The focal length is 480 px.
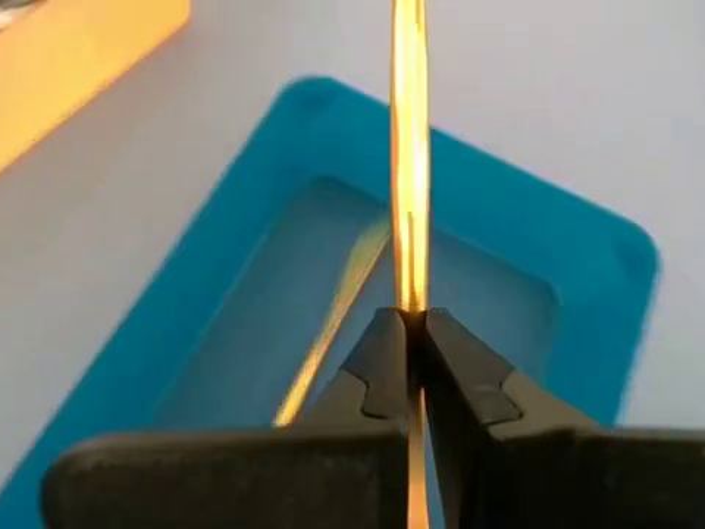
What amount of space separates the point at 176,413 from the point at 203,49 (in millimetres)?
228

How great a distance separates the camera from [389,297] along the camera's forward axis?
0.26 m

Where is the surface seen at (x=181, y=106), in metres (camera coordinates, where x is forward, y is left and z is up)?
(0.294, 0.106, 0.098)

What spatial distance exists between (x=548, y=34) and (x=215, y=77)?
0.791 feet

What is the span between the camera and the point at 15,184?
0.27 m

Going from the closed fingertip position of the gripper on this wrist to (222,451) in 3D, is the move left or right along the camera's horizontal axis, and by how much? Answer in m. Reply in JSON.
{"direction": "left", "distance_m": 0.022}

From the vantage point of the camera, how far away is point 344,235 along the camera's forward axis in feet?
0.89

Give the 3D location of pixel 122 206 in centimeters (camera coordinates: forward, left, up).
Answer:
(26.8, 12.9, 3.3)

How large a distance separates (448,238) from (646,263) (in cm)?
10.2

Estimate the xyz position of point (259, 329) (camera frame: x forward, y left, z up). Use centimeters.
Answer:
(24.8, 4.8, -3.4)

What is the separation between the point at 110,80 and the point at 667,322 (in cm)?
36.5

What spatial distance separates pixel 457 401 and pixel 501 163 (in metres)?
0.17

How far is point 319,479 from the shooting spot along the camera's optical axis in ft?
0.12

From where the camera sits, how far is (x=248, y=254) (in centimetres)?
25.7

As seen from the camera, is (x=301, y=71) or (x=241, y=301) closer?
(x=241, y=301)

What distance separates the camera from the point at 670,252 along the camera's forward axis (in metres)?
0.29

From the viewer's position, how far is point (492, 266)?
0.27 metres

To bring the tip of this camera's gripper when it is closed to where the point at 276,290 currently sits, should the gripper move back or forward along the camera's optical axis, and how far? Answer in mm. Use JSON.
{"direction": "forward", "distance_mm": 147}

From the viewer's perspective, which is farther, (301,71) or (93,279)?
(301,71)

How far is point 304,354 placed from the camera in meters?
0.25

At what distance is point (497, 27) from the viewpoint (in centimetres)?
34.1

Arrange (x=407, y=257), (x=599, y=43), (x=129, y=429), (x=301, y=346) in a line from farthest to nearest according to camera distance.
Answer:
(x=599, y=43)
(x=301, y=346)
(x=129, y=429)
(x=407, y=257)

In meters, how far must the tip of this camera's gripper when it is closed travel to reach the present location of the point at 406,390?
0.04

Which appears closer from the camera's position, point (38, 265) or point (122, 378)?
point (122, 378)

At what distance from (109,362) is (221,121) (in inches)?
6.70

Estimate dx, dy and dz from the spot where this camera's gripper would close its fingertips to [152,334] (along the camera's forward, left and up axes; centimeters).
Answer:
(8.9, 9.5, -1.1)

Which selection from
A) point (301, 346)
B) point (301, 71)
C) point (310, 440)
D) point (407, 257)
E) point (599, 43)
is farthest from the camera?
point (599, 43)
